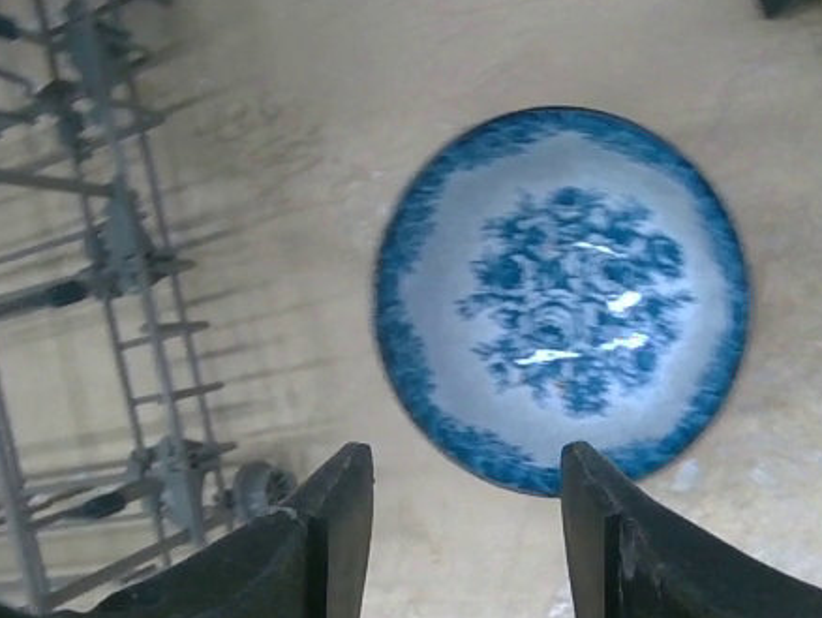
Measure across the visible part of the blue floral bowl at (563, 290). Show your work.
True size ≈ 11.5 cm
Opposite edges: (376, 334), (744, 262)
Apparent size = √((744 − 376)² + (334 − 262)²) = 375 px
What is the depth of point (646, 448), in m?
0.23
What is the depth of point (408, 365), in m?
0.25
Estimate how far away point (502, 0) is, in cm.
32.2
